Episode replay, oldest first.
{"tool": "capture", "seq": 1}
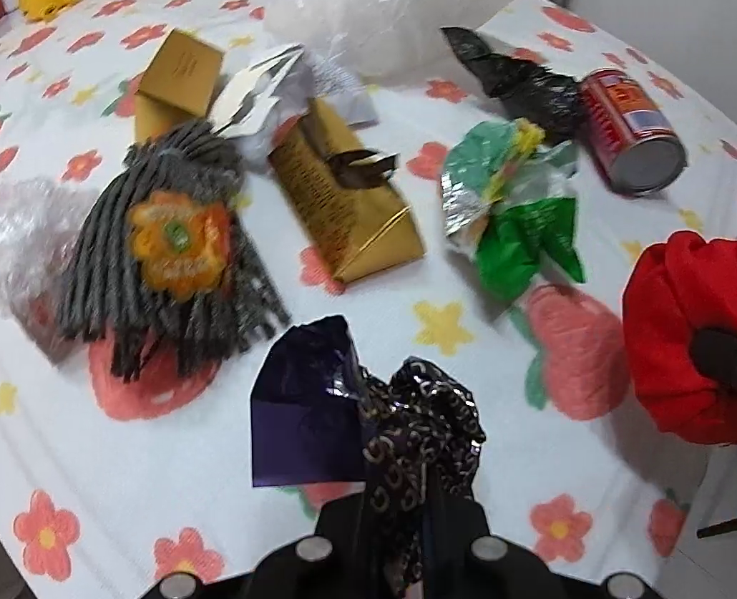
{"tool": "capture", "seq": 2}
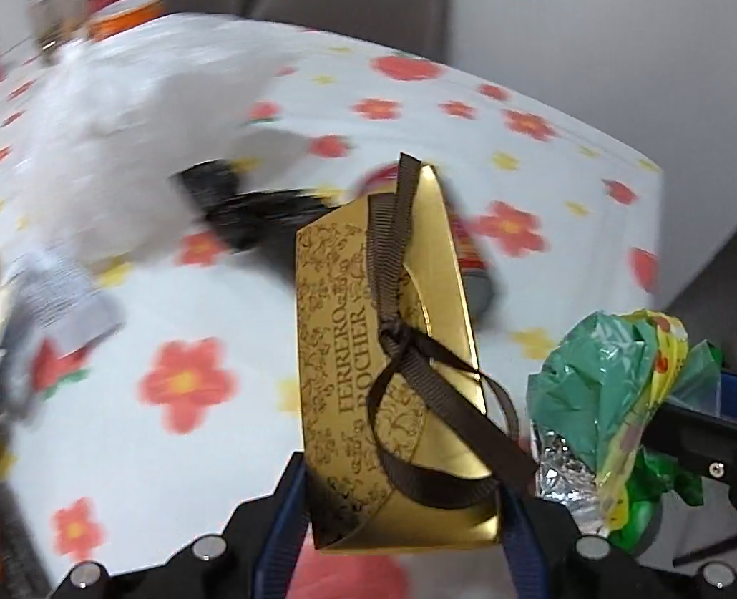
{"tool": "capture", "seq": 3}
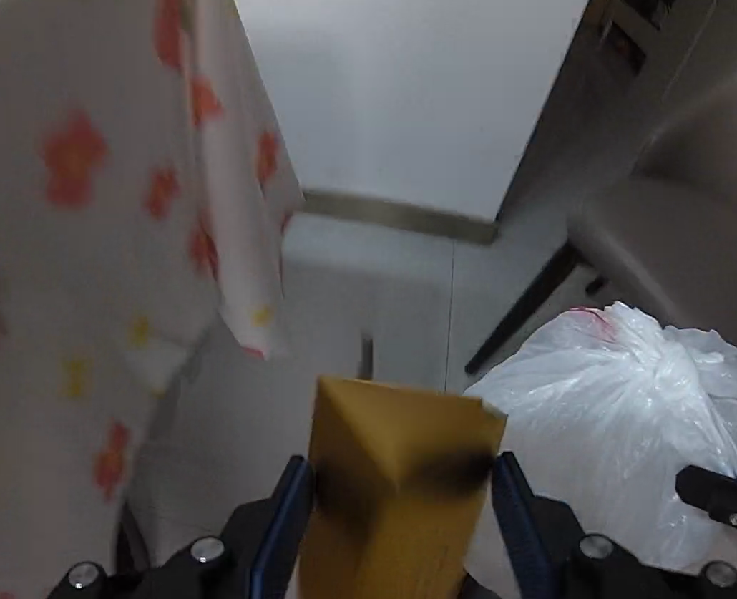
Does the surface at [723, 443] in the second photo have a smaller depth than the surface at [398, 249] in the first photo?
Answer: Yes
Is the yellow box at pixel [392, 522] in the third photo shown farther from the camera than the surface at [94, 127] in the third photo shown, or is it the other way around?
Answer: The surface at [94, 127] in the third photo shown
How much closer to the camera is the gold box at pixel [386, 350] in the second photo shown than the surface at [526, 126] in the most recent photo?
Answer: 27.3 in
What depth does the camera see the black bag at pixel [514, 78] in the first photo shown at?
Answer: 11.0 in
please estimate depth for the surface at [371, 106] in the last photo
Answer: 32.1 in
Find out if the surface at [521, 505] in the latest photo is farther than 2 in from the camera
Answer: Yes
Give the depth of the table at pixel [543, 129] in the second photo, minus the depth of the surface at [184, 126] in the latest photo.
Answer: 5.9 in
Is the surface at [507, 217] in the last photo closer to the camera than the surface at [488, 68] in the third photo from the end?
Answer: No
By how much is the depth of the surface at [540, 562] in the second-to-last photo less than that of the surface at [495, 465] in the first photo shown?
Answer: 4.5 in
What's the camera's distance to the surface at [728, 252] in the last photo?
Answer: 19.7 in
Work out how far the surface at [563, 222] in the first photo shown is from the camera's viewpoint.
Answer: 8.1 in
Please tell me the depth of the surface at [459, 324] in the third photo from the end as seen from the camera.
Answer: 8.5 in
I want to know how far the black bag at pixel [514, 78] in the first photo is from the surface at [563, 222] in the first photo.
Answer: 5.7 in
